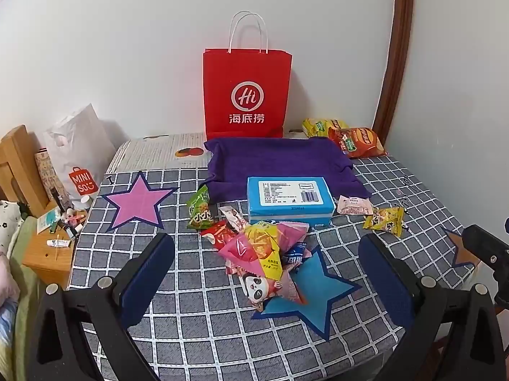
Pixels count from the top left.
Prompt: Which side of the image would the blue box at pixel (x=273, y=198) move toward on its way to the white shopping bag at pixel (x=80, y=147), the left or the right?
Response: Left.

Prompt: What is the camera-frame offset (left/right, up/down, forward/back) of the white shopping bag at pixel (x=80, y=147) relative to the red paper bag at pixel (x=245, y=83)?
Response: 0.474 m to the left, 0.153 m down, 0.073 m back.

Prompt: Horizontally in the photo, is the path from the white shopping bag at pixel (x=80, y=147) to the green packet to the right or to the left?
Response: Right.

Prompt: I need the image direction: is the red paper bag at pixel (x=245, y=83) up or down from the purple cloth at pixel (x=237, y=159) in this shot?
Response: Up.

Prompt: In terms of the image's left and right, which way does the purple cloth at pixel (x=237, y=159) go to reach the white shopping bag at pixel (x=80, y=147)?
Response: Left.

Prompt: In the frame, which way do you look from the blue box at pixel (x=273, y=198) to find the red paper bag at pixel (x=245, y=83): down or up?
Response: Up.

